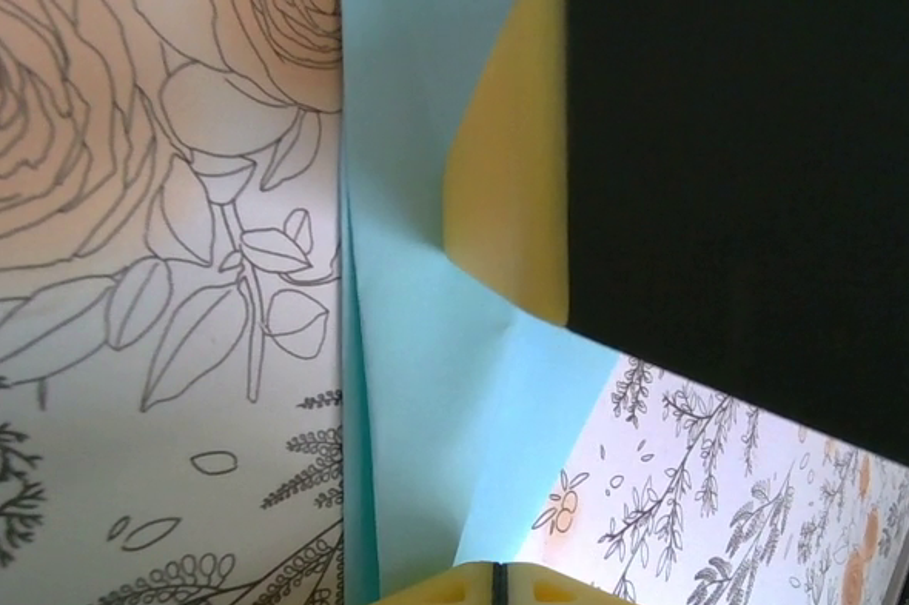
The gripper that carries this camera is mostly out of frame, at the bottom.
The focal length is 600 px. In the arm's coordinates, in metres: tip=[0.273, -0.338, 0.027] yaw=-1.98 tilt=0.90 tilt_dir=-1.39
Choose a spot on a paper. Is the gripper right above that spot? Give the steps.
Paper: at (167, 396)
Going straight down, the gripper lands at: (456, 575)
Error right in the image: about -0.045 m
Error up in the image: about 0.033 m
Image right, in the arm's axes = (cos(yaw), sin(yaw)) = (cos(-1.98), sin(-1.98)) = (-0.398, -0.917)
Image up, in the arm's axes = (-sin(yaw), cos(yaw)) = (0.917, -0.398)
Move = error right * image right + error up * image up = -0.045 * (-0.398, -0.917) + 0.033 * (0.917, -0.398) = (0.048, 0.028) m
Target = tip + move = (0.273, -0.338) + (0.048, 0.028) = (0.321, -0.310) m
Length of the move = sqrt(0.048^2 + 0.028^2) = 0.056 m
Lined up (within 0.02 m)? 0.056 >= 0.02, so no
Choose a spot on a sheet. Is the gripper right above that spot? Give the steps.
Sheet: at (718, 514)
Going straight down, the gripper lands at: (456, 575)
Error right in the image: about 0.108 m
Error up in the image: about -0.010 m, after correcting for the viewing angle (in raw pixels, the point is above the landing spot)
Image right, in the arm's axes = (cos(yaw), sin(yaw)) = (cos(-1.98), sin(-1.98)) = (-0.398, -0.917)
Image up, in the arm's axes = (-sin(yaw), cos(yaw)) = (0.917, -0.398)
Move = error right * image right + error up * image up = 0.108 * (-0.398, -0.917) + (-0.010) * (0.917, -0.398) = (-0.052, -0.095) m
Target = tip + move = (0.273, -0.338) + (-0.052, -0.095) = (0.221, -0.433) m
Length of the move = sqrt((-0.052)^2 + (-0.095)^2) = 0.108 m
Lined up (within 0.02 m)? 0.108 >= 0.02, so no
